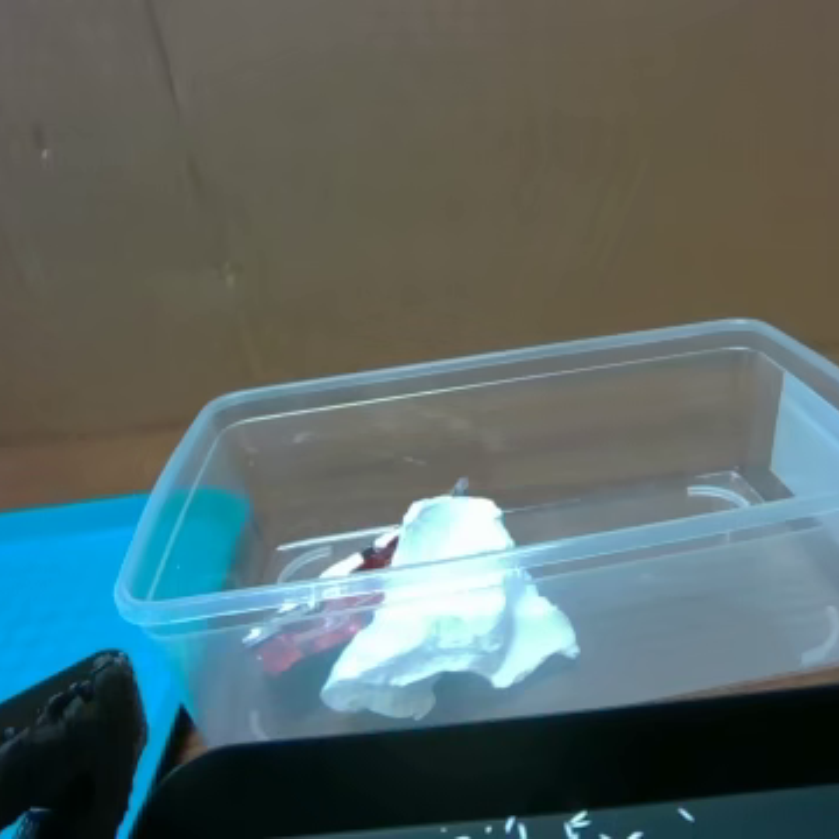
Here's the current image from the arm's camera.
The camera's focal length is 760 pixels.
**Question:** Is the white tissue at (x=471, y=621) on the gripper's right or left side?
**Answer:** Left

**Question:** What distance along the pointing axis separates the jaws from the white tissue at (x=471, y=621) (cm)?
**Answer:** 15.5 centimeters

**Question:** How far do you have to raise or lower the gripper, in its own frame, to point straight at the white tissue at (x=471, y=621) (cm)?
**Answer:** Down 11.7 centimeters

